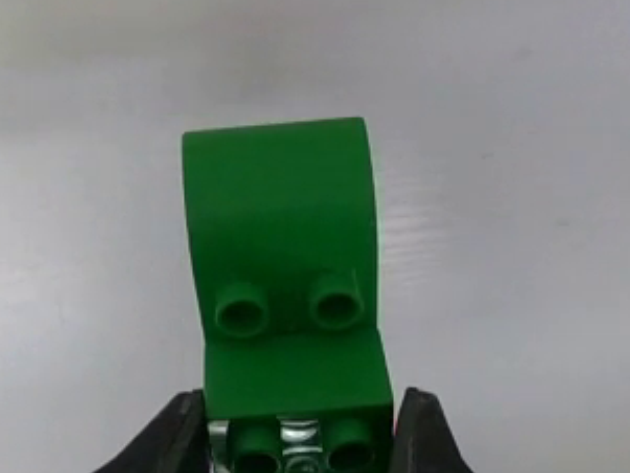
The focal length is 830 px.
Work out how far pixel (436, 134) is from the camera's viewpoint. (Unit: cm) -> Roughly 27.0 cm.
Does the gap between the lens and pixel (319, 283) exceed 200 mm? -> nope
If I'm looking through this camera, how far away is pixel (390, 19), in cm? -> Looks like 25.2 cm.
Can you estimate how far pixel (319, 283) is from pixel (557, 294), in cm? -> My estimate is 19.1 cm.
